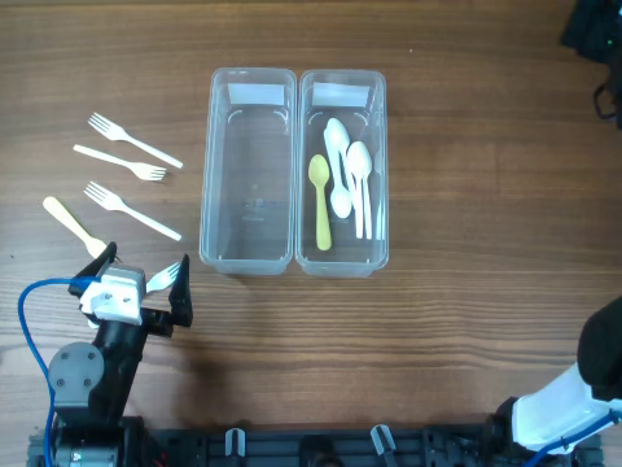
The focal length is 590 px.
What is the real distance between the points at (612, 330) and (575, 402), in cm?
11.4
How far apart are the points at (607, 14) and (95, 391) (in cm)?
69.1
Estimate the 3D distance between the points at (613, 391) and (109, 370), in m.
0.474
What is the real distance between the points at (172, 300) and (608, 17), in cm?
59.5
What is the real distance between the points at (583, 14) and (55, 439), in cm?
77.1
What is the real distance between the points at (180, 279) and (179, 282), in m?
0.004
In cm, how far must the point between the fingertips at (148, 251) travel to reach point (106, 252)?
5.1
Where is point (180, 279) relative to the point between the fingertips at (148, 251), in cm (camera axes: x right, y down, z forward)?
5.0, 3.4, -4.1
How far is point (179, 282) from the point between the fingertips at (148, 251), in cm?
7.5
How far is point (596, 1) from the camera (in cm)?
68.3
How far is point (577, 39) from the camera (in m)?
0.715
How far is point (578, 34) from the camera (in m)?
0.712
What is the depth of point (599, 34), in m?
0.681
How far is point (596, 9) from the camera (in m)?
0.675
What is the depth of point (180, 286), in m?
0.715
